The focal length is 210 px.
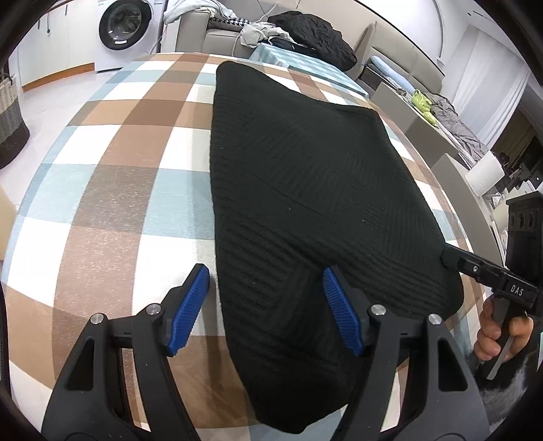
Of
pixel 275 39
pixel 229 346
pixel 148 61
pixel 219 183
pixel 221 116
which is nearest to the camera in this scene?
pixel 229 346

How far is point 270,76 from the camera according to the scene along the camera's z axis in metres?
0.397

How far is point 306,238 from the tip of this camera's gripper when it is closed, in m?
0.036

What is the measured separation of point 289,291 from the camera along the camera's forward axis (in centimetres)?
12.0

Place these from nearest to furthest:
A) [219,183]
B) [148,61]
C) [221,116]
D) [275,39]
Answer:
[219,183], [221,116], [148,61], [275,39]

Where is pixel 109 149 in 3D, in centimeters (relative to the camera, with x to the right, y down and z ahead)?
(-16.5, -6.9, 17.1)

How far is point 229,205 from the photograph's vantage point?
14.2 centimetres

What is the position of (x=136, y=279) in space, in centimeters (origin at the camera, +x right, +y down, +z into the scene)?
(-8.7, 4.4, 11.9)

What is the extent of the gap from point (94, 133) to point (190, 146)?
131 millimetres

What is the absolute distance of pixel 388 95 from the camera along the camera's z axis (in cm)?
87.7

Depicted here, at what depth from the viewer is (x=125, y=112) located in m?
0.210

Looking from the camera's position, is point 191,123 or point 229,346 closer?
point 229,346

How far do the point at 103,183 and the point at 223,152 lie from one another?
117mm

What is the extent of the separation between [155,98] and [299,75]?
39.4 centimetres

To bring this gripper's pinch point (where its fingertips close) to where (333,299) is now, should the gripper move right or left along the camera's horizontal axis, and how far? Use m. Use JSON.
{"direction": "right", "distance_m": 0.035}

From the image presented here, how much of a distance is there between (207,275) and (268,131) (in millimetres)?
145

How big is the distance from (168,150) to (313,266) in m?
0.175

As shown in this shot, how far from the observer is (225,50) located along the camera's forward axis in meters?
1.368

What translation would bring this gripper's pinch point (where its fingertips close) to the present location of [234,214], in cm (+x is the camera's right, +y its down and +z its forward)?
(-2.0, -3.5, 0.8)

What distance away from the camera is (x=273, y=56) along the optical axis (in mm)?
1012

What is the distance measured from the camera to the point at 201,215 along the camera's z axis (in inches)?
6.41

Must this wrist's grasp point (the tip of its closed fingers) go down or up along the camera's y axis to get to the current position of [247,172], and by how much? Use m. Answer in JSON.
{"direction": "up", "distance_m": 0.068}

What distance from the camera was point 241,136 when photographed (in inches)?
7.13

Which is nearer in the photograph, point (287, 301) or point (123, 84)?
point (287, 301)

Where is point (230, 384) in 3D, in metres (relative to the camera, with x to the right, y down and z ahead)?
(-0.022, 0.107, 0.099)

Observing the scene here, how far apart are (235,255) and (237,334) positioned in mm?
47
